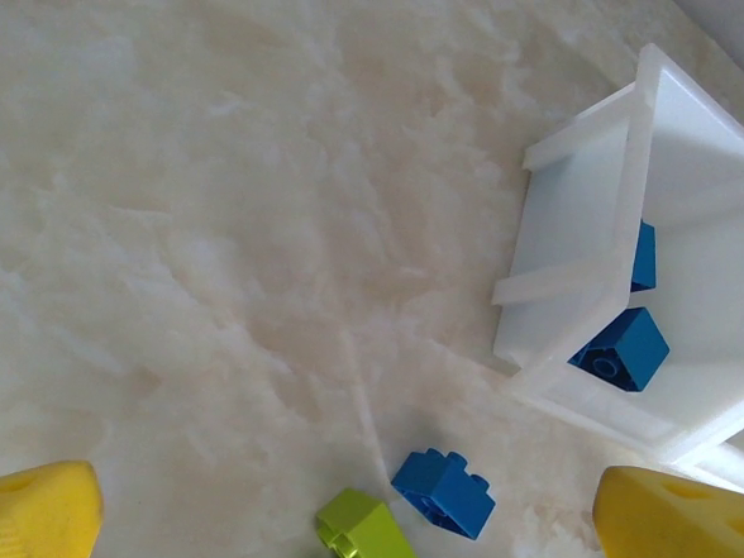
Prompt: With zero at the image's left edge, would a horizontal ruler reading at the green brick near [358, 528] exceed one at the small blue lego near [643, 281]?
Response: No

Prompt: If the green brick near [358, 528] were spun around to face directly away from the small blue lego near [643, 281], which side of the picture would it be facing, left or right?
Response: Left

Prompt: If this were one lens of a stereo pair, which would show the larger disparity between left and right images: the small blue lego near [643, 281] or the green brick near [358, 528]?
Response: The green brick

